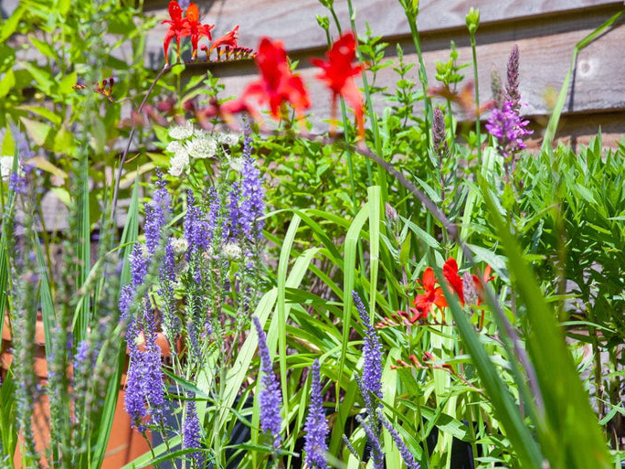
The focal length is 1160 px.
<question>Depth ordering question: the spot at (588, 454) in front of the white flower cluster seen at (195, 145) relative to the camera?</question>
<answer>yes</answer>
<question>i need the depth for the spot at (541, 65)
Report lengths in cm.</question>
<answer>Roughly 148.7 cm from the viewpoint.</answer>
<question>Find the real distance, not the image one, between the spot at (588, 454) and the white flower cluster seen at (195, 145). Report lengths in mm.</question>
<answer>The distance is about 622 mm.</answer>
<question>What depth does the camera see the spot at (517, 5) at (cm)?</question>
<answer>Looks like 149.2 cm.</answer>
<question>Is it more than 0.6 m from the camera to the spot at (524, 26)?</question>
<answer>yes</answer>
